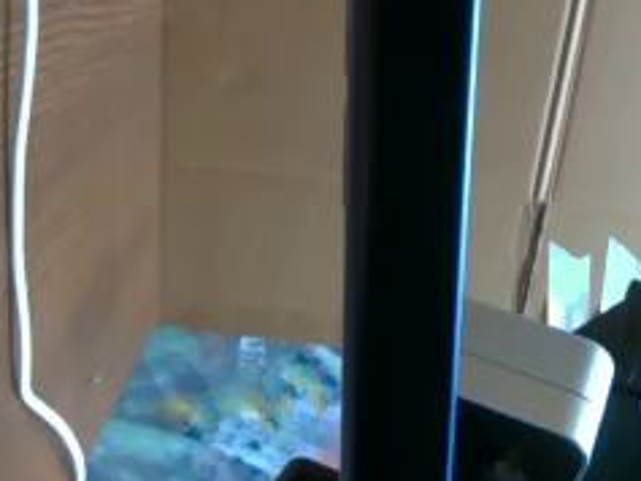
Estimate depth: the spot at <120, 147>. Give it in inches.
Close to 33.1in.
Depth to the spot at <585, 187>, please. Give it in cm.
Around 101.1cm.
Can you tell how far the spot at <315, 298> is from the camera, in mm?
Looks like 1071mm.
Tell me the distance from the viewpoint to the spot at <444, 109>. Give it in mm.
64mm or so.
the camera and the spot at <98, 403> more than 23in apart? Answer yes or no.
Yes
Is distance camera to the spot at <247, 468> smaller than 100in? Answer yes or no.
Yes
